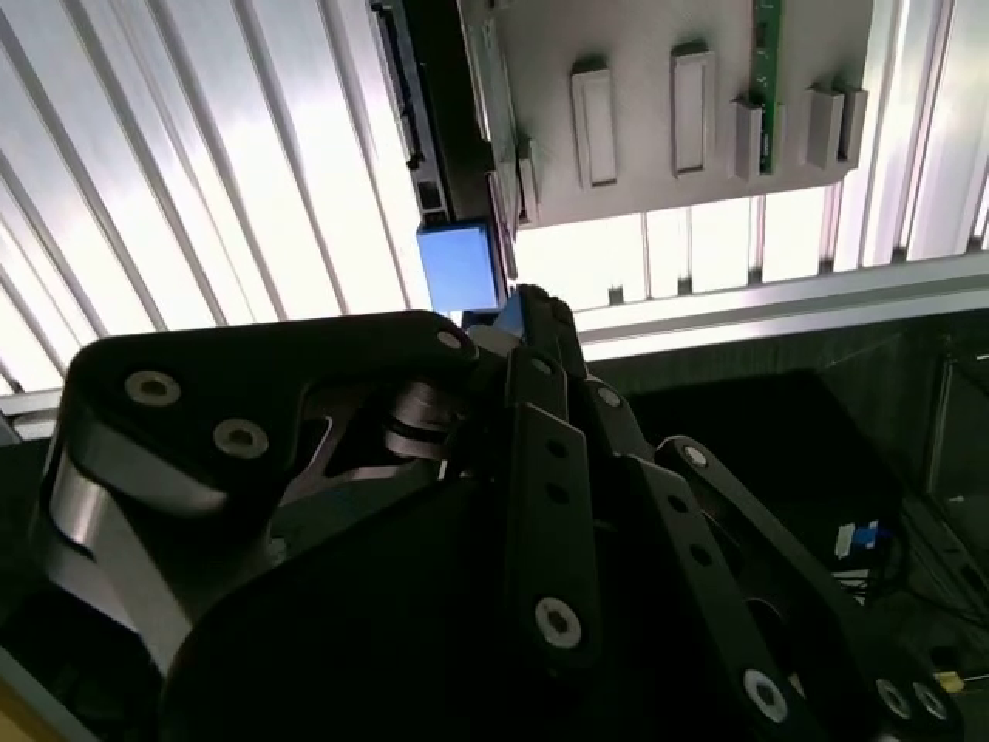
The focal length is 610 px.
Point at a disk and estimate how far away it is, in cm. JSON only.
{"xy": [459, 262], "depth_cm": 18.0}
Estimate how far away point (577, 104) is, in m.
0.287
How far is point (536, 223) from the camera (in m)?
0.327
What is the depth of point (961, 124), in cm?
30.0
